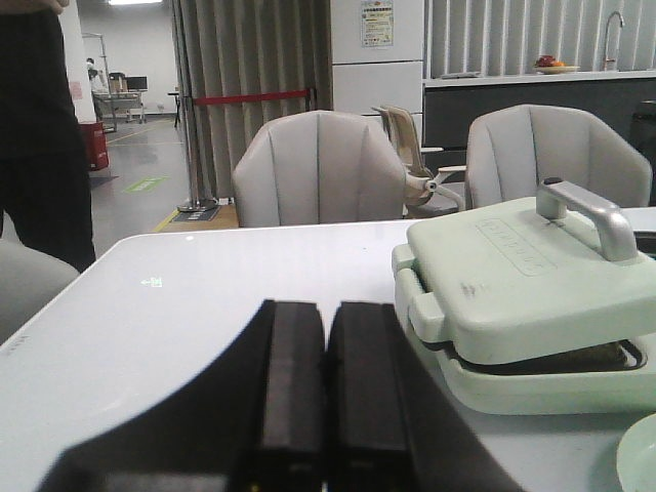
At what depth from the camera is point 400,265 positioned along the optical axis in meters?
0.51

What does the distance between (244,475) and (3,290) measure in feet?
2.50

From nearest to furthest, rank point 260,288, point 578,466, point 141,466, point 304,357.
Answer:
point 141,466, point 304,357, point 578,466, point 260,288

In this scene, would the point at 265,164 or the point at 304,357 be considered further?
the point at 265,164

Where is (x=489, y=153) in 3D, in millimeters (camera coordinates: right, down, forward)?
(432, -189, 1356)

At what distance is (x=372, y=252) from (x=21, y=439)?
51.7 centimetres

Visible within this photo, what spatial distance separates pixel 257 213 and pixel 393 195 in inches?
15.31

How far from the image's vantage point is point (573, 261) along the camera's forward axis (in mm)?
402

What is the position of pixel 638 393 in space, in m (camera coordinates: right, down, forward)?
(0.222, 0.122, 0.364)

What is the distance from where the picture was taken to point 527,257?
42.4 cm

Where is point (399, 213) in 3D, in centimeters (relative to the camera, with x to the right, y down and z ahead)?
(19.6, -2.7, 140.0)

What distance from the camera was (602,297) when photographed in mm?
355

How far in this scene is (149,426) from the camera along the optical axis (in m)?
0.07

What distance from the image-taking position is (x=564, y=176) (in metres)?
1.40

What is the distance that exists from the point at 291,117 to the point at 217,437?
1.52m

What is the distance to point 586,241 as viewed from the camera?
42.3 centimetres

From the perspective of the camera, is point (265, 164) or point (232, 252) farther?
point (265, 164)

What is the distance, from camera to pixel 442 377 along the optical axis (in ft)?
1.48

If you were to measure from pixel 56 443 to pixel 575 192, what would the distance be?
47.5cm

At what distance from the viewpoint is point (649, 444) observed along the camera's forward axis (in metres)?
0.36

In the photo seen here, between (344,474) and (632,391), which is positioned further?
(632,391)

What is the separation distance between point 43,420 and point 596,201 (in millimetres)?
493

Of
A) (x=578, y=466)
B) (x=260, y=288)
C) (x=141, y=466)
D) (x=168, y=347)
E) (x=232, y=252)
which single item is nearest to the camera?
(x=141, y=466)
